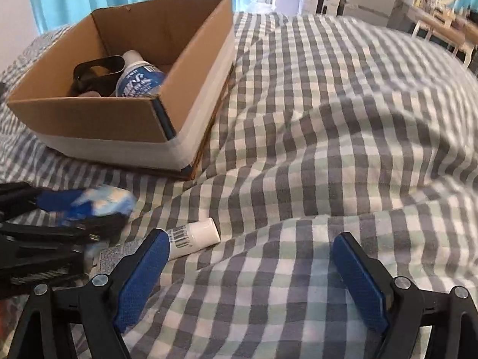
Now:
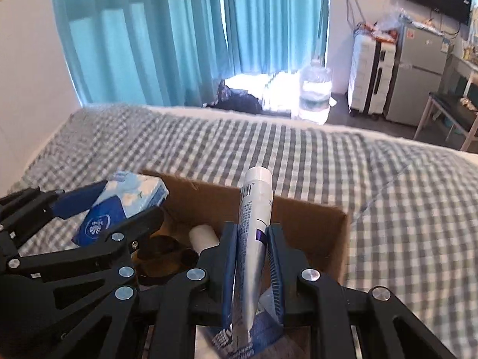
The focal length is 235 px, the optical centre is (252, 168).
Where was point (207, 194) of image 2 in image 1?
[137, 11]
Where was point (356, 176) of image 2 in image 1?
[263, 26]
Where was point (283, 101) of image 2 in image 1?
hidden
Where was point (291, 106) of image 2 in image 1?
hidden
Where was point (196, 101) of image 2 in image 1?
hidden
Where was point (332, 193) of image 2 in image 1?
[240, 32]
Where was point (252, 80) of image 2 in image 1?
hidden
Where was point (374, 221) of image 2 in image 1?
[272, 39]
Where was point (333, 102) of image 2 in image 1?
hidden
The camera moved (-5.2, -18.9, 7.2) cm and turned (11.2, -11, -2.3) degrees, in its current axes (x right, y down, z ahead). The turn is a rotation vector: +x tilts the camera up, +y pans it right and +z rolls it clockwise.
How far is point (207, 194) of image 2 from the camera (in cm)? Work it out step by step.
In image 1: (137, 11)
Lens distortion: too large to triangulate
Depth by eye ≈ 22.4 cm
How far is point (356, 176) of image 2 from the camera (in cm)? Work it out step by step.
In image 1: (263, 26)
Lens distortion: too large to triangulate
Depth by eye ≈ 32.4 cm
